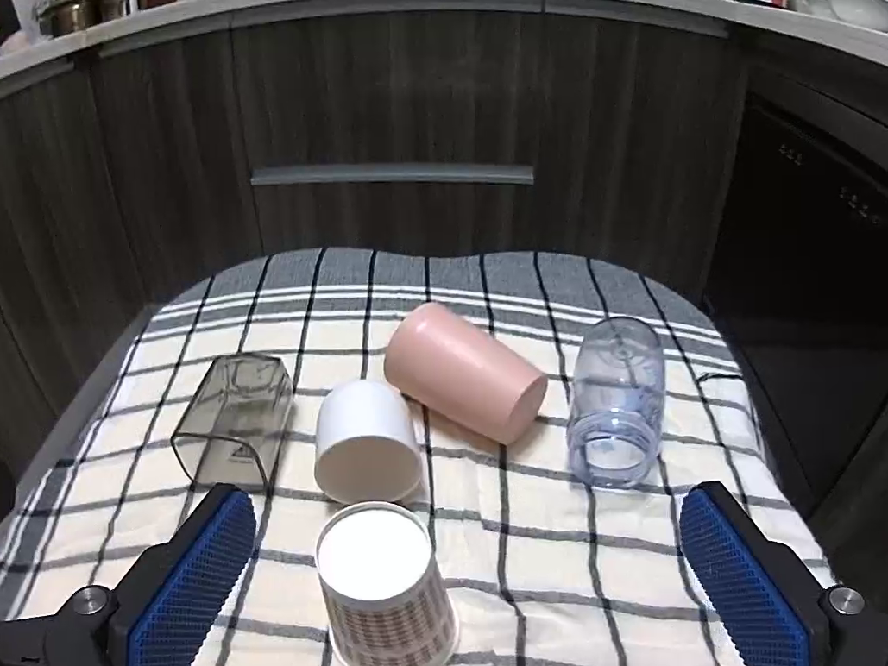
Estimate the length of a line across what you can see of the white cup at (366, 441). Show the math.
Physical size ≈ 6.2 cm
Opposite edges: (315, 444), (416, 439)
Size in pixels = √((416 - 315)² + (444 - 439)²) = 101 px
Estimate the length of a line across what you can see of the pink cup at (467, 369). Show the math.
Physical size ≈ 6.9 cm
Opposite edges: (439, 416), (490, 334)
Size in pixels = √((490 - 439)² + (416 - 334)²) = 97 px
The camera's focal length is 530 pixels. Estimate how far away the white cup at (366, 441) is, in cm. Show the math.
Distance from the camera = focal length × physical size / size in pixels = 530 × 6.2 / 101 = 32.5 cm
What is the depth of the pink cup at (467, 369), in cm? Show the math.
Distance from the camera = focal length × physical size / size in pixels = 530 × 6.9 / 97 = 37.7 cm
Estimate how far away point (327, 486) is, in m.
0.323
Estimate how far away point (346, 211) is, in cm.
108.1
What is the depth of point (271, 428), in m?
0.367
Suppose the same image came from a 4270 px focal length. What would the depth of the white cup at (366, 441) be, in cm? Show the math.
Distance from the camera = focal length × physical size / size in pixels = 4270 × 6.2 / 101 = 262.1 cm
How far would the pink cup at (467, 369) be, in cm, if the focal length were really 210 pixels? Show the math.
Distance from the camera = focal length × physical size / size in pixels = 210 × 6.9 / 97 = 14.9 cm
